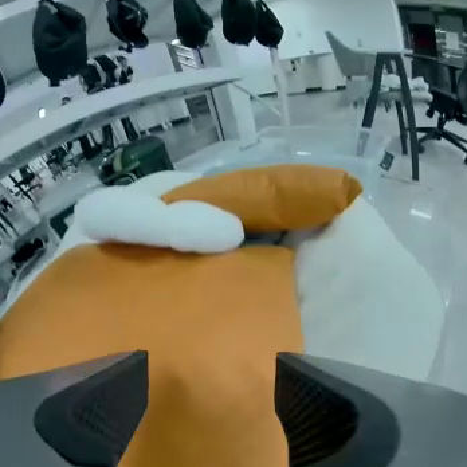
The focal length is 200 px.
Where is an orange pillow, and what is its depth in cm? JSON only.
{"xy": [278, 196], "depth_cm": 30.7}
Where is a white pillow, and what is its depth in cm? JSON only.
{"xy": [114, 214], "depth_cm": 27.2}
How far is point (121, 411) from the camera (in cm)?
6.8
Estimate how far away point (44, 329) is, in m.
0.235
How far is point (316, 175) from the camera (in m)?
0.278
